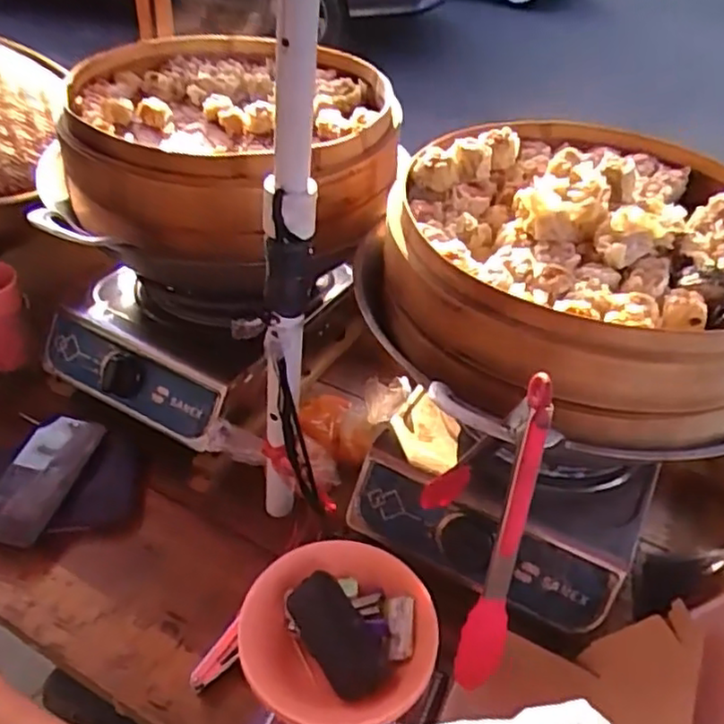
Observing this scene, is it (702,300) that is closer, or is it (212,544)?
(702,300)

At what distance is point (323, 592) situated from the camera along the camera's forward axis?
62.9 centimetres

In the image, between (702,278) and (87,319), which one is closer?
(702,278)

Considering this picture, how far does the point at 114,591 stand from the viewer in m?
0.696

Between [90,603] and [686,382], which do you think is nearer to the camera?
[686,382]

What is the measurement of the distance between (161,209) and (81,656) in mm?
439

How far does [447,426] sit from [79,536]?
41.6 cm

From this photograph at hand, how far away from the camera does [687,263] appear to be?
60.9cm

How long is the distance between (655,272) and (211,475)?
0.533 m

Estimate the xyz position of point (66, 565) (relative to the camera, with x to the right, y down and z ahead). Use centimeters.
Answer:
(-30.9, 21.4, 71.3)

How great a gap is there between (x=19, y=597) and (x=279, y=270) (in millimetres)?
436

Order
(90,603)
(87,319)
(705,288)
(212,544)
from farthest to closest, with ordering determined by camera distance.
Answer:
(87,319)
(212,544)
(90,603)
(705,288)

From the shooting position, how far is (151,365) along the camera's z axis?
812 millimetres

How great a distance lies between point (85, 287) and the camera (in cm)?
97.6

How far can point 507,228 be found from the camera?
0.630 meters

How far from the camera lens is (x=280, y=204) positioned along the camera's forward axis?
520 millimetres

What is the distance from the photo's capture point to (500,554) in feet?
1.639

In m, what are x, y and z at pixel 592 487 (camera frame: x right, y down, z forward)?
(0.236, 0.129, 0.696)

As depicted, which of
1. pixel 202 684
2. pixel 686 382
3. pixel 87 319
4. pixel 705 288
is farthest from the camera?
pixel 87 319

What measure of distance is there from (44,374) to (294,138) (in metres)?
0.572

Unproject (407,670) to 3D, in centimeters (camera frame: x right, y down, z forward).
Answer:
(3.9, 26.9, 59.2)

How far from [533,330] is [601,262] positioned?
129 mm

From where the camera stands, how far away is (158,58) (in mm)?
898
